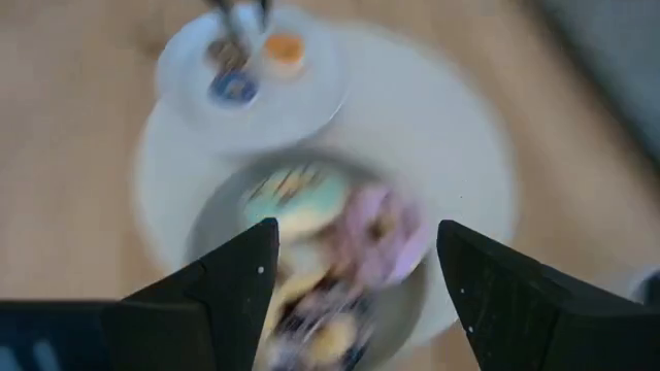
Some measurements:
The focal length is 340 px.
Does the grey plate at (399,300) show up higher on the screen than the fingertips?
No.
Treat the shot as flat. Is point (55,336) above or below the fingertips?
Point (55,336) appears below the fingertips in the shot.
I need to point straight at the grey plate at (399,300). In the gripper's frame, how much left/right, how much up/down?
Move 4.4 cm to the right and 12.0 cm down.
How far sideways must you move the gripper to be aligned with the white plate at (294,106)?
I'd say 4.8 cm to the left.
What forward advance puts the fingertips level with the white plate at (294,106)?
25.8 cm.
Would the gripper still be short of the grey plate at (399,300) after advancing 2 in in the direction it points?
Yes.
